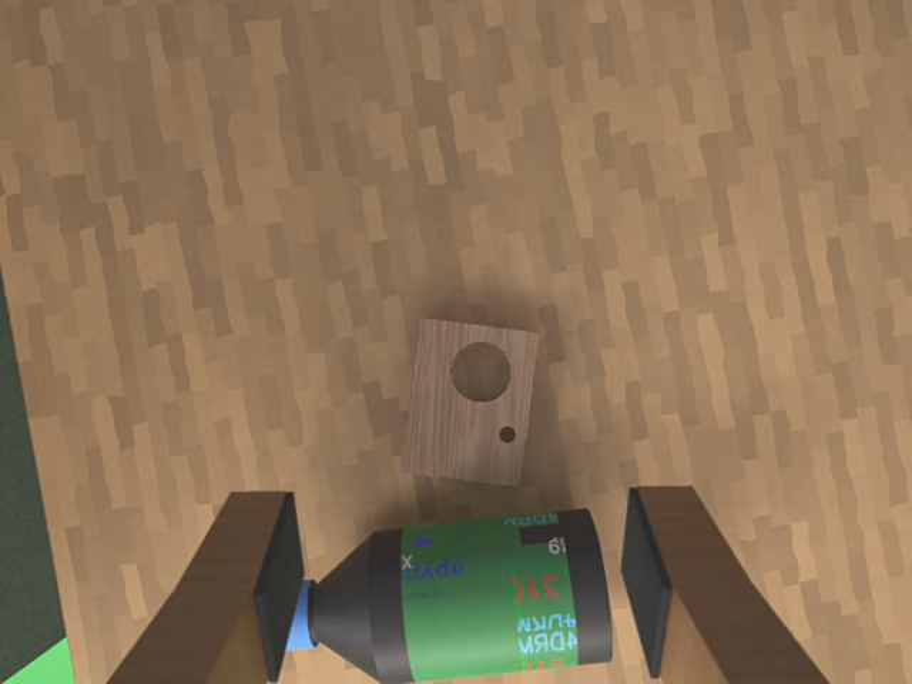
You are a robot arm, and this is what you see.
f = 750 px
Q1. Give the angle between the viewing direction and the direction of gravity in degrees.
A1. 1°

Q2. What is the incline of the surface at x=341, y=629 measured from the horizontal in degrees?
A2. 36°

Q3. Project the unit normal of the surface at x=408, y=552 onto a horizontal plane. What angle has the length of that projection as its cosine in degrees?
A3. 33°

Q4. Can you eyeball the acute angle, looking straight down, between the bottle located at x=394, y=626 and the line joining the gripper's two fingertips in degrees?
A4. 6°

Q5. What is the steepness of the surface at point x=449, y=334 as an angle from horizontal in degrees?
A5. 0°

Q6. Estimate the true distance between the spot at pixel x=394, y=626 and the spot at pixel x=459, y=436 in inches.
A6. 3.7 in

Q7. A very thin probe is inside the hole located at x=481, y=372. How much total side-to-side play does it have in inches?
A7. 1.2 in

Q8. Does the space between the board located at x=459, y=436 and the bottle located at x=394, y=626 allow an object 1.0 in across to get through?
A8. no

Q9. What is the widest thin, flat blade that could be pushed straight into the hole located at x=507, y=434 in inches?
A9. 0.3 in

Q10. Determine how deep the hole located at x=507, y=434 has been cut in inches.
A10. 0.4 in

